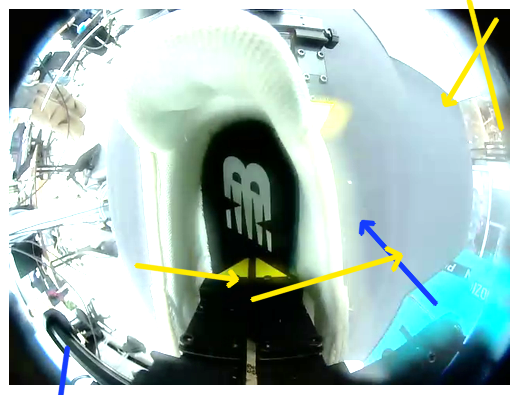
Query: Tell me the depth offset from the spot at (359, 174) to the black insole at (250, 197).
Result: -3 cm
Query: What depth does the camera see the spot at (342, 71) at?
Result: 11 cm
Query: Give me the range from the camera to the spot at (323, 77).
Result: 8 cm
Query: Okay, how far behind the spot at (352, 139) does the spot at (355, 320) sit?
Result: 2 cm
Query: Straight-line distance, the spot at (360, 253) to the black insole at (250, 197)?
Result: 13 cm
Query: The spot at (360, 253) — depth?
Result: 13 cm
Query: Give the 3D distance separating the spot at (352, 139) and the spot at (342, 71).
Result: 8 cm
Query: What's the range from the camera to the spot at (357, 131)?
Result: 12 cm
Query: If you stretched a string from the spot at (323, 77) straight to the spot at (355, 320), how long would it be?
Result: 27 cm
